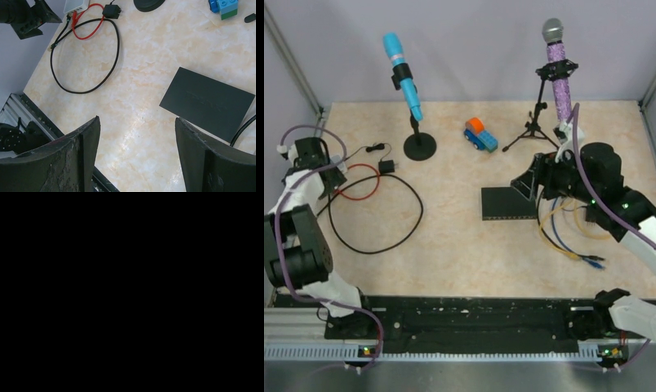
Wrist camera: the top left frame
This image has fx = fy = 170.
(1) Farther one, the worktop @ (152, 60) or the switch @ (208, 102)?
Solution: The worktop.
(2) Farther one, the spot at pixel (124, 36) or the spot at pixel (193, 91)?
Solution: The spot at pixel (124, 36).
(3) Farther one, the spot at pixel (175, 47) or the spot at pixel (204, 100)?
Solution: The spot at pixel (175, 47).
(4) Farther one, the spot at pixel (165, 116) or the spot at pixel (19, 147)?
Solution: The spot at pixel (19, 147).
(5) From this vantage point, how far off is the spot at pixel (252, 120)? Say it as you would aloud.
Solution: Twenty-nine centimetres.
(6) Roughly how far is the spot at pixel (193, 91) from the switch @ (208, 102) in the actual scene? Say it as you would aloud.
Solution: Four centimetres.
